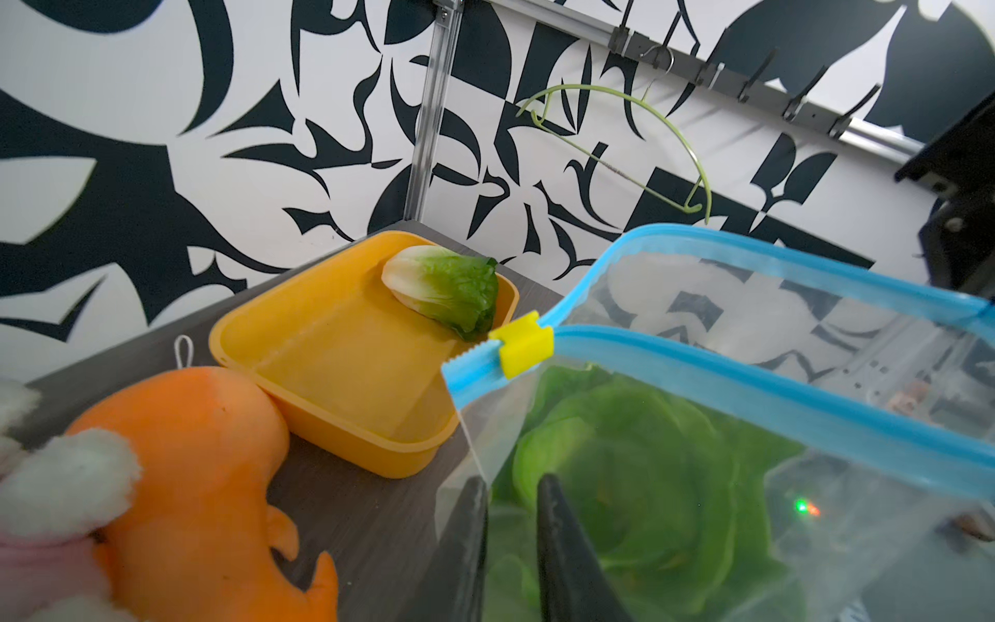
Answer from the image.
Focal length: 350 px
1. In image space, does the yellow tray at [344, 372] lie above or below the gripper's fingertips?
In the photo, the yellow tray at [344, 372] is above the gripper's fingertips.
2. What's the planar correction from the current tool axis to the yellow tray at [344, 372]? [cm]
It's 19.1 centimetres left and 16.9 centimetres down in the gripper's frame.
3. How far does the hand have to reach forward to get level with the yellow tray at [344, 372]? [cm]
26.6 centimetres in the pointing direction.
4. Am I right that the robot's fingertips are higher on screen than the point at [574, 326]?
No.
